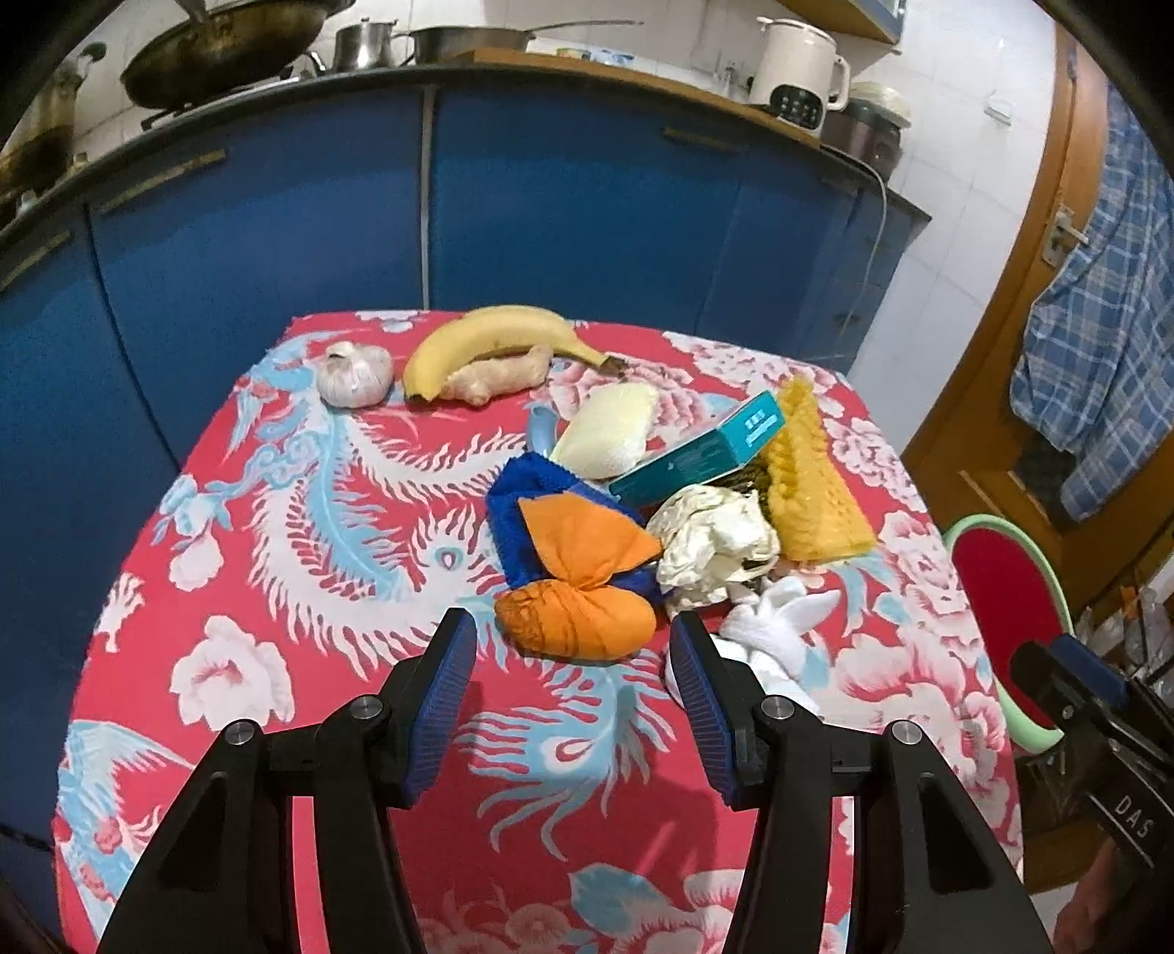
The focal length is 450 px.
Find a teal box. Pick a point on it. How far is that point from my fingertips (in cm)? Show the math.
Where the fingertips would meet: pixel (576, 619), depth ≈ 13.1 cm
Teal box: pixel (731, 442), depth ≈ 17.0 cm
Ahead = object depth − fingertip depth = 17.0 − 13.1 = 3.9 cm
Right of the fingertips ≈ 6.1 cm
Down from the fingertips ≈ -5.8 cm
Total distance = √(ahead² + right² + down²) = √(3.9² + 6.1² + (-5.8)²) = 9.3 cm
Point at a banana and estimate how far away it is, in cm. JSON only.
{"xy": [503, 329], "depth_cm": 31.9}
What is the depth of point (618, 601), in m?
0.17
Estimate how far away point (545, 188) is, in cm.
44.4
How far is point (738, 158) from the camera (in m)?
0.50
